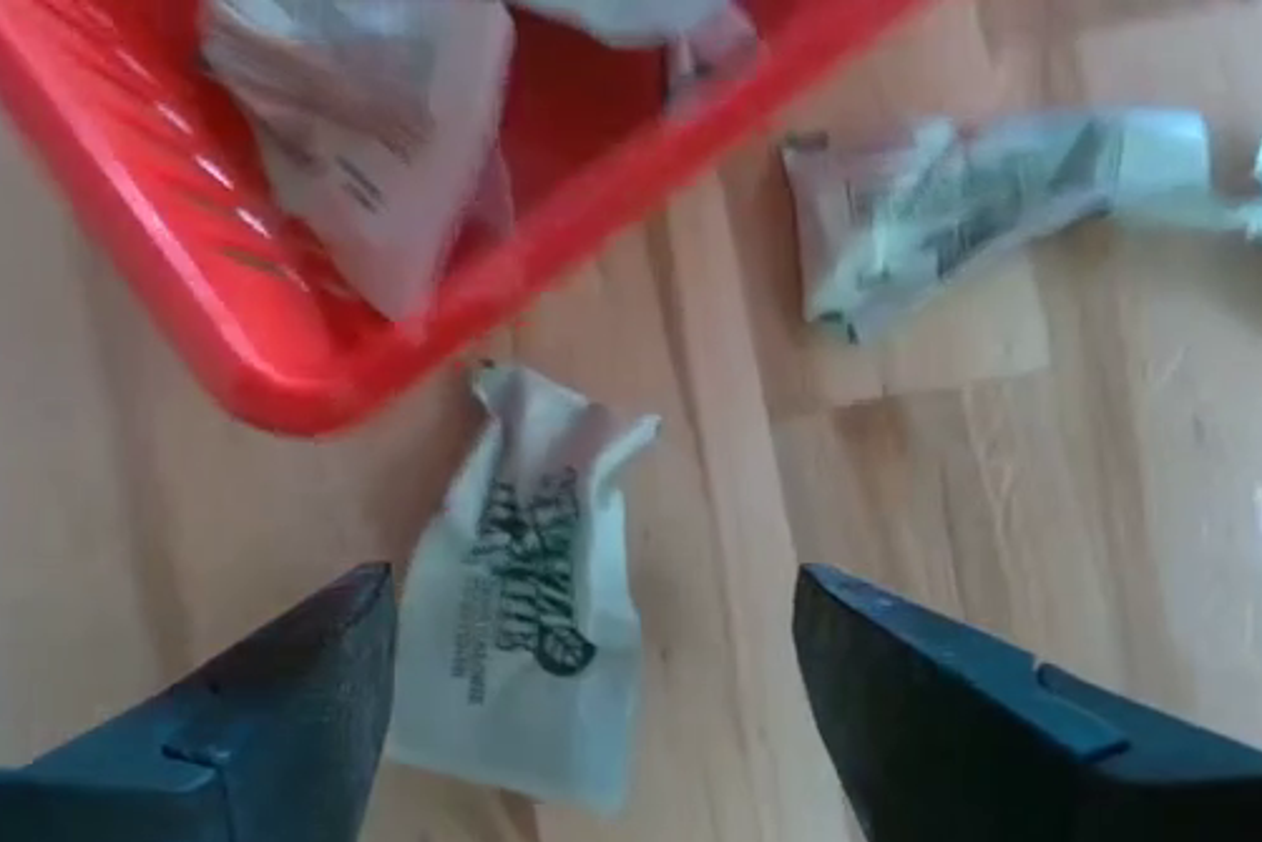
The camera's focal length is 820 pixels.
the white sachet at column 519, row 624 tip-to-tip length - 5.9 cm
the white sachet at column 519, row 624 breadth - 3.2 cm
